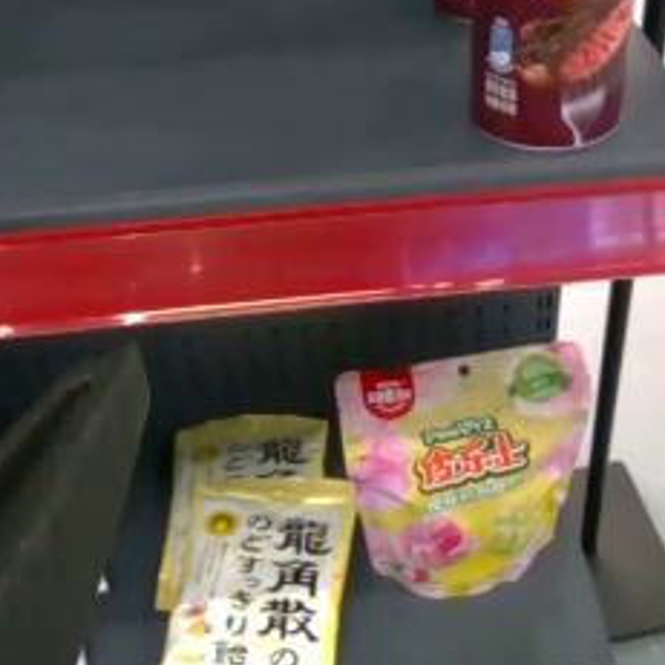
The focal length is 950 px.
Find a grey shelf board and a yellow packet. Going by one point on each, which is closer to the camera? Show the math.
Grey shelf board: at (194, 87), depth ~ 44.8 cm
Yellow packet: at (251, 629), depth ~ 70.5 cm
Comparison: 44.8 < 70.5
Answer: grey shelf board
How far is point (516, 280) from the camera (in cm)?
39.1
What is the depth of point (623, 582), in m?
1.370
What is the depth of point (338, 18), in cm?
50.8
